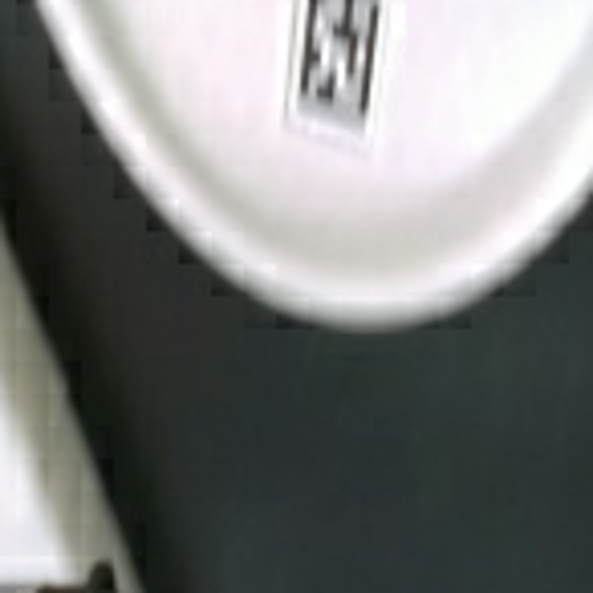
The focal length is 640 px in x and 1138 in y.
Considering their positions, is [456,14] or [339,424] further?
[339,424]

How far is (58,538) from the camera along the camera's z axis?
0.18 meters

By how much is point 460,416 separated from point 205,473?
0.08 metres

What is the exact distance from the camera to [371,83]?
0.589 feet

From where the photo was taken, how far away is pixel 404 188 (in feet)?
0.61

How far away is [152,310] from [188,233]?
18mm

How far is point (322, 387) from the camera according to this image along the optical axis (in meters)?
0.20

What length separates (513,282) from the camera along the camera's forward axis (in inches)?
7.76

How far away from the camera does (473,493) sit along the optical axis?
21.0 cm

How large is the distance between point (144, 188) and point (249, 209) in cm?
2.9

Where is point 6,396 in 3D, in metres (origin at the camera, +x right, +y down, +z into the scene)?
(-0.073, 0.014, 0.170)

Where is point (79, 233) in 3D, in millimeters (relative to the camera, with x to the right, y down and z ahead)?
(-60, -10, 184)

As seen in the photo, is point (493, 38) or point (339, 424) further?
point (339, 424)

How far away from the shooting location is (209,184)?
181 millimetres

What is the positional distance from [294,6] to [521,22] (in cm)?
6.5

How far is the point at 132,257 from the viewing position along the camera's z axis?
0.19 meters

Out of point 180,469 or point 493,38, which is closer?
point 493,38

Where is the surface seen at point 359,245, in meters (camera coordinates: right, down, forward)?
(0.019, -0.008, 0.187)

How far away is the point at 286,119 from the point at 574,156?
87 millimetres

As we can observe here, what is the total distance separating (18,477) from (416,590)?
124 mm

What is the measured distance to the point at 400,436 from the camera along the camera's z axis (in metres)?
0.20
